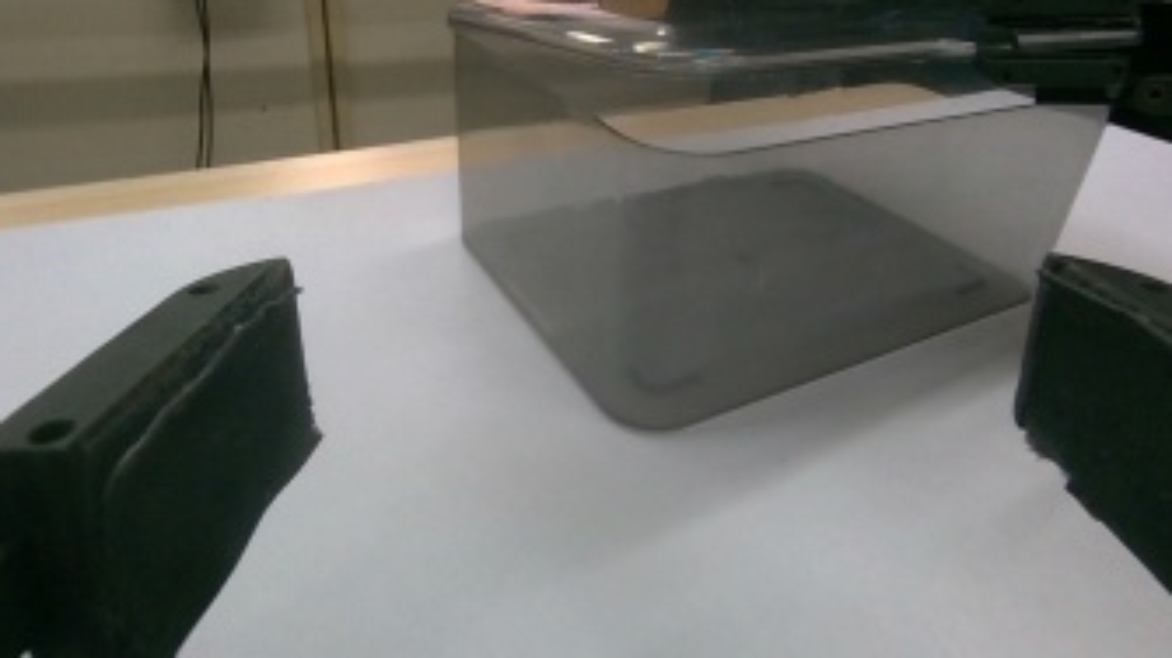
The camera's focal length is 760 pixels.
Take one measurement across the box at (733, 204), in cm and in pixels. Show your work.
Real span: about 25.1 cm
Edge pixels: (465, 217), (1076, 189)
Span in the image = sqrt((1076 - 465)^2 + (217 - 189)^2) = 612 px
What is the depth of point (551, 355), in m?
0.28
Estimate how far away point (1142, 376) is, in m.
0.07
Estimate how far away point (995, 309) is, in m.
0.32
